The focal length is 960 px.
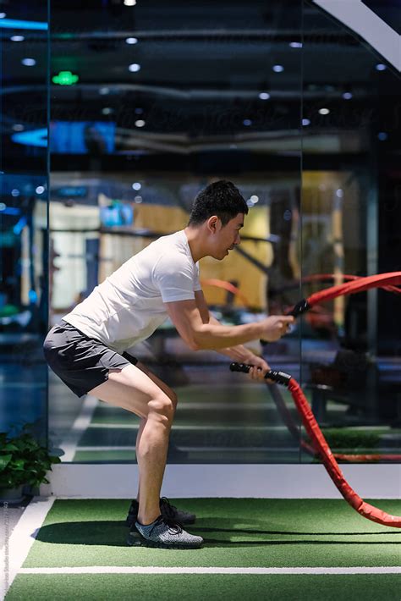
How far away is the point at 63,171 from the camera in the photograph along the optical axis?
580 centimetres

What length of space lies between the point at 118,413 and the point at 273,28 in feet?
8.02

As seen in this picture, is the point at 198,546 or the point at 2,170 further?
the point at 2,170

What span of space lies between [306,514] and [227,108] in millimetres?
2466

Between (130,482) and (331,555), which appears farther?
(130,482)

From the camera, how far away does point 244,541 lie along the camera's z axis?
4266 mm

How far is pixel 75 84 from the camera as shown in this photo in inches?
217

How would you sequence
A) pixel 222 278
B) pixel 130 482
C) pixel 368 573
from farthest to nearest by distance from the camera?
pixel 222 278, pixel 130 482, pixel 368 573

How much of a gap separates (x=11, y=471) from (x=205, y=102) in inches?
97.2

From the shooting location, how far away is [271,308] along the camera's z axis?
626 centimetres

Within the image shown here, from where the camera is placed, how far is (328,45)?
5465 mm

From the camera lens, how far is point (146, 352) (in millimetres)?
5883

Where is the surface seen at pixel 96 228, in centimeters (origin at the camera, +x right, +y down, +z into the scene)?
(-65, -45, 600)

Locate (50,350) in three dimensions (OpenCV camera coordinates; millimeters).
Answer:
(-654, 219, 4191)

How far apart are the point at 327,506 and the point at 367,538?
64cm

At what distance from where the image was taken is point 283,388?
5.97 metres

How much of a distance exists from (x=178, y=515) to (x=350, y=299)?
2099 mm

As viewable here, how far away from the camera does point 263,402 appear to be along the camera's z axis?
6.00 meters

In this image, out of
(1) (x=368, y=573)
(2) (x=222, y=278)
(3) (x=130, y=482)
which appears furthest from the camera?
(2) (x=222, y=278)

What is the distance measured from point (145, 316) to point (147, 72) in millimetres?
2010

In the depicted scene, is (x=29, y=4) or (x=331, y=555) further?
(x=29, y=4)

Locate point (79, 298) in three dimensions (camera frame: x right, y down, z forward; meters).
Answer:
(-0.74, -0.01, 5.87)

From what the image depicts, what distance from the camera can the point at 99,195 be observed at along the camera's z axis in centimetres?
594
